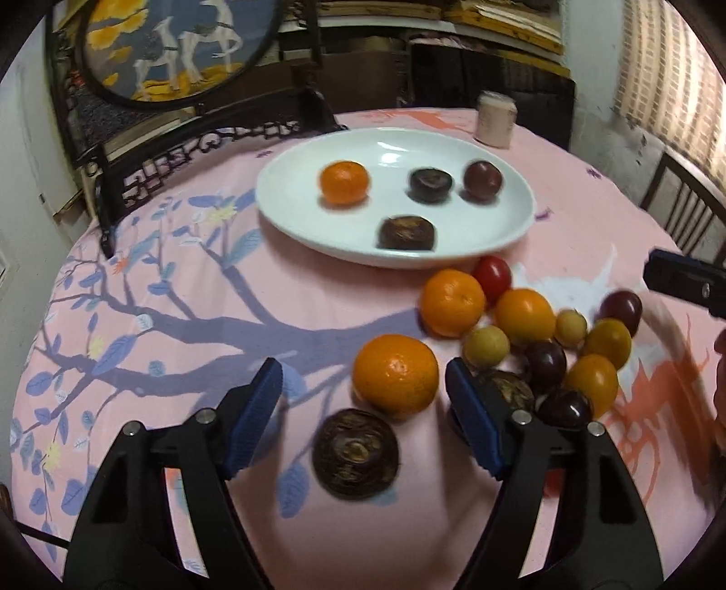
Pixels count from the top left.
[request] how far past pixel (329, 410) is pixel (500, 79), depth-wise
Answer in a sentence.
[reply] In this image, pixel (500, 79) is behind pixel (329, 410) by roughly 129.4 cm.
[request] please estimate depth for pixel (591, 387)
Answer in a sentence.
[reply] In this image, the depth of pixel (591, 387) is roughly 9.9 cm.
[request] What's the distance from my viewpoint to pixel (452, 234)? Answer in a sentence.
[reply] From the lens, pixel (452, 234) is about 21.0 cm away.
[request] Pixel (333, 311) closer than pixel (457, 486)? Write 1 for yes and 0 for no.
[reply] 0
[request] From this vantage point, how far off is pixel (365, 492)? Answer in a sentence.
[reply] From where the picture was taken, pixel (365, 492) is about 9.3 cm away.
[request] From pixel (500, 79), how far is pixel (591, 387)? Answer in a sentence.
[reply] The real-world distance between pixel (500, 79) and pixel (591, 387) is approximately 224.1 cm.
